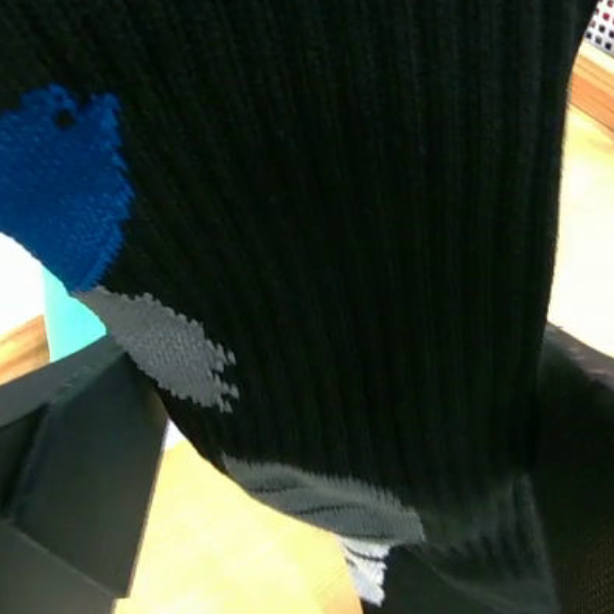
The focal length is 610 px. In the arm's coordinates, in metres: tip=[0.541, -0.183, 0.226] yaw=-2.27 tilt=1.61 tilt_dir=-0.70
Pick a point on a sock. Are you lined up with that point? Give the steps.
Sock: pixel (370, 24)
Where the gripper would land if lowered vertically: (319, 553)
Offset right in the image: about 0.000 m
Offset up in the image: about -0.030 m (measured parallel to the ground, though from here the point appears above the landing spot)
Image right, in the arm's axes = (cos(yaw), sin(yaw)) = (cos(-2.27), sin(-2.27)) = (-0.644, -0.765)
Image up, in the arm's axes = (-sin(yaw), cos(yaw)) = (0.765, -0.644)
Move = offset right * image right + offset up * image up = 0.000 * (-0.644, -0.765) + (-0.030) * (0.765, -0.644) = (-0.023, 0.019) m
Target = tip + move = (0.541, -0.183) + (-0.023, 0.019) = (0.518, -0.164) m
Length of the move = sqrt((-0.023)^2 + 0.019^2) = 0.030 m
Lined up (within 0.02 m)? 0.030 >= 0.02, so no
